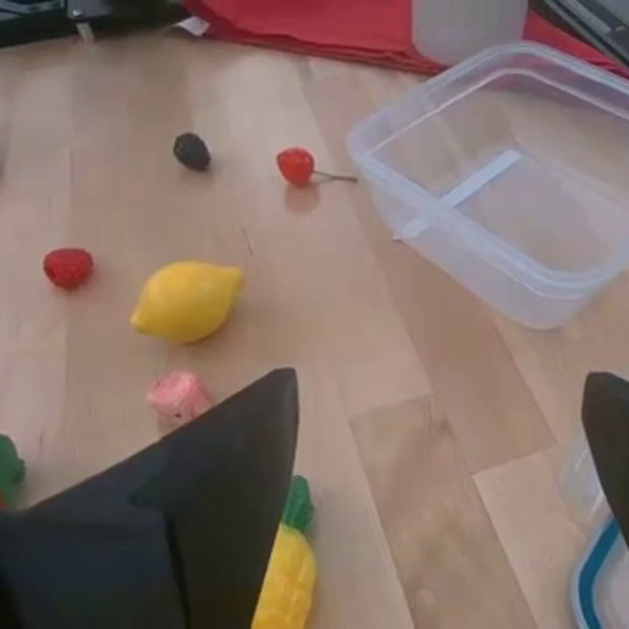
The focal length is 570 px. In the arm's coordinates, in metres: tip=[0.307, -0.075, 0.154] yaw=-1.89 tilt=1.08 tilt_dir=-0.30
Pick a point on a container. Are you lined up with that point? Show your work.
Container: at (460, 27)
Going straight down, the gripper lands at: (433, 620)
Gap right in the picture ≈ 0.039 m
Gap up in the picture ≈ 0.420 m
Picture right, in the arm's axes = (cos(yaw), sin(yaw)) = (cos(-1.89), sin(-1.89)) = (-0.314, -0.949)
Picture up, in the arm's axes = (-sin(yaw), cos(yaw)) = (0.949, -0.314)
Move = gap right × picture right + gap up × picture up = 0.039 × (-0.314, -0.949) + 0.420 × (0.949, -0.314) = (0.386, -0.169) m
New position = tip + move = (0.307, -0.075) + (0.386, -0.169) = (0.693, -0.244) m
Distance to move = √(0.386² + (-0.169)²) = 0.421 m
Lined up (within 0.02 m)? 0.421 ≥ 0.02, so no
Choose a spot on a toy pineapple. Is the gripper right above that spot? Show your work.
Toy pineapple: at (290, 573)
Going straight down, the gripper lands at: (433, 620)
Gap right in the picture ≈ -0.053 m
Gap up in the picture ≈ 0.008 m
Picture right, in the arm's axes = (cos(yaw), sin(yaw)) = (cos(-1.89), sin(-1.89)) = (-0.314, -0.949)
Picture up, in the arm's axes = (-sin(yaw), cos(yaw)) = (0.949, -0.314)
Move = gap right × picture right + gap up × picture up = -0.053 × (-0.314, -0.949) + 0.008 × (0.949, -0.314) = (0.024, 0.048) m
New position = tip + move = (0.307, -0.075) + (0.024, 0.048) = (0.331, -0.027) m
Distance to move = √(0.024² + 0.048²) = 0.054 m
Lined up (within 0.02 m)? 0.054 ≥ 0.02, so no
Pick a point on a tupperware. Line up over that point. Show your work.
Tupperware: at (535, 163)
Going straight down, the gripper lands at: (433, 620)
Gap right in the picture ≈ 0.087 m
Gap up in the picture ≈ 0.295 m
Picture right, in the arm's axes = (cos(yaw), sin(yaw)) = (cos(-1.89), sin(-1.89)) = (-0.314, -0.949)
Picture up, in the arm's axes = (-sin(yaw), cos(yaw)) = (0.949, -0.314)
Move = gap right × picture right + gap up × picture up = 0.087 × (-0.314, -0.949) + 0.295 × (0.949, -0.314) = (0.253, -0.175) m
New position = tip + move = (0.307, -0.075) + (0.253, -0.175) = (0.560, -0.250) m
Distance to move = √(0.253² + (-0.175)²) = 0.308 m
Lined up before moving (within 0.02 m)? 0.308 ≥ 0.02, so no
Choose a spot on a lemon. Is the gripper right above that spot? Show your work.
Lemon: at (189, 294)
Going straight down, the gripper lands at: (433, 620)
Gap right in the picture ≈ -0.123 m
Gap up in the picture ≈ 0.145 m
Picture right, in the arm's axes = (cos(yaw), sin(yaw)) = (cos(-1.89), sin(-1.89)) = (-0.314, -0.949)
Picture up, in the arm's axes = (-sin(yaw), cos(yaw)) = (0.949, -0.314)
Move = gap right × picture right + gap up × picture up = -0.123 × (-0.314, -0.949) + 0.145 × (0.949, -0.314) = (0.176, 0.071) m
New position = tip + move = (0.307, -0.075) + (0.176, 0.071) = (0.483, -0.004) m
Distance to move = √(0.176² + 0.071²) = 0.190 m
Lined up (within 0.02 m)? 0.190 ≥ 0.02, so no
